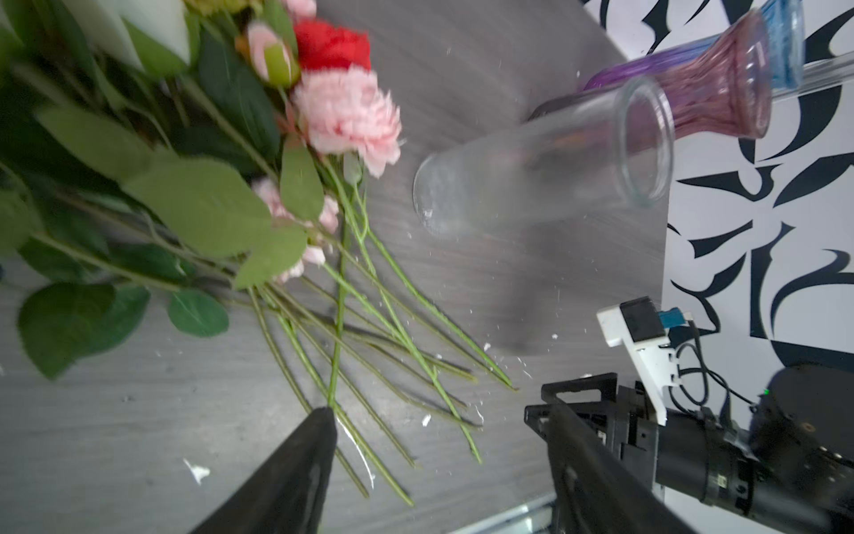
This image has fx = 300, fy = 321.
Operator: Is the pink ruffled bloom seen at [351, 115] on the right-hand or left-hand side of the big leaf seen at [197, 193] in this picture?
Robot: right
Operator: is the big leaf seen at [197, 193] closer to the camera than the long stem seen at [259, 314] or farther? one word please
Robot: closer
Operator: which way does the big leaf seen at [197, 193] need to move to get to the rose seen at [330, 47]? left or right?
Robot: right
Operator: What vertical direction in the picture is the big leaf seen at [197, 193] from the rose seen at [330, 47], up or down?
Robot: down
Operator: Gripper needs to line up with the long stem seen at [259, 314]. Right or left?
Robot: left
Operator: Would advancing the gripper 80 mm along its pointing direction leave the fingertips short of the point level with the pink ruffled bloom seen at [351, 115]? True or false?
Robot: True.
